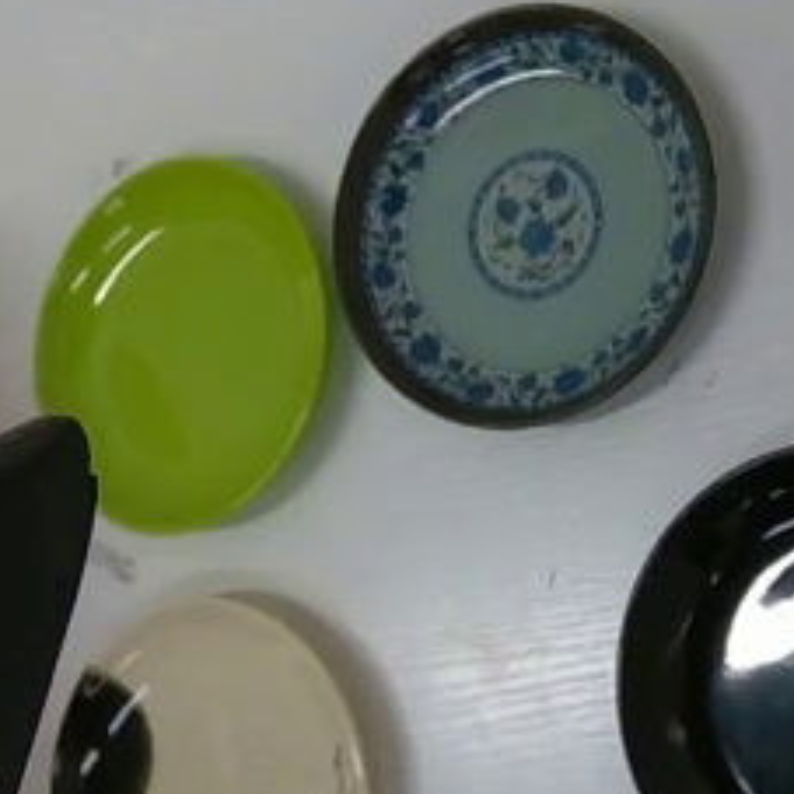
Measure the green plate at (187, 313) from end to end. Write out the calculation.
True span ≈ 14.8 cm
Edge pixels: (181, 159), (181, 529)
Span in pixels = 529 − 159 = 370 px
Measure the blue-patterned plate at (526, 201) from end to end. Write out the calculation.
True span ≈ 14.8 cm
Edge pixels: (526, 8), (526, 424)
Span in pixels = 424 − 8 = 416 px
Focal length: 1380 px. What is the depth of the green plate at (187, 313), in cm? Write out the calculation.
Distance from the camera = focal length × true span / span in pixels = 1380 × 14.8 / 370 = 55.2 cm
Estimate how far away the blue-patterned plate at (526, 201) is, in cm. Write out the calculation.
Distance from the camera = focal length × true span / span in pixels = 1380 × 14.8 / 416 = 49.1 cm
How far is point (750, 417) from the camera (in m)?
0.445
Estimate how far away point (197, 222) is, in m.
0.561
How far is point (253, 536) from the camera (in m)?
0.530
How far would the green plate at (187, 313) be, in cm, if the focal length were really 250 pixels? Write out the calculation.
Distance from the camera = focal length × true span / span in pixels = 250 × 14.8 / 370 = 10.0 cm
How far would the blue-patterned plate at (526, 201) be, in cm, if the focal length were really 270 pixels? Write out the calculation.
Distance from the camera = focal length × true span / span in pixels = 270 × 14.8 / 416 = 9.6 cm
